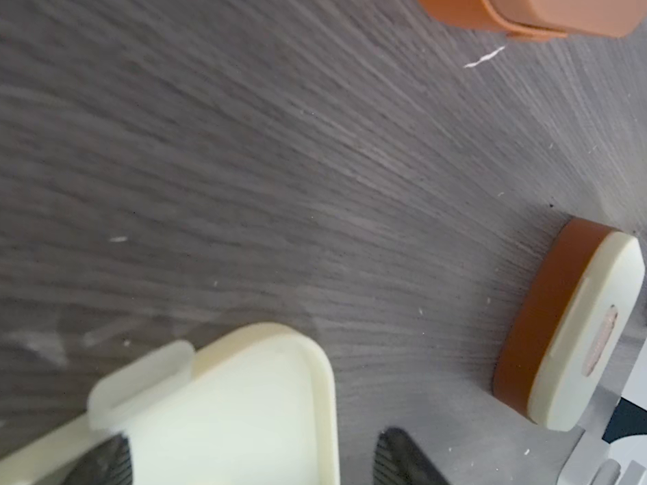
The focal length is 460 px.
Prompt: Estimate the camera's range to point column 152, row 464. Use millimetres. No need to be exact.
Response: Approximately 103 mm.

Prompt: is point column 131, row 310 behind point column 344, row 190 depth-wise
Reply YES or NO.
Response: NO.

Prompt: Need depth of point column 440, row 385 from the camera. Use millimetres. No need to be exact.
Response: Approximately 221 mm.

Prompt: For this image, determine the depth of point column 213, row 125. Use millimetres. No need to be exact.
Response: Approximately 86 mm.

Prompt: Checking: how far is point column 454, row 14 from my camera right now in millimetres? No need to be exact.
Response: Approximately 118 mm.

Prompt: please estimate depth for point column 146, row 356
Use millimetres. No need to be exact.
Response: Approximately 94 mm.

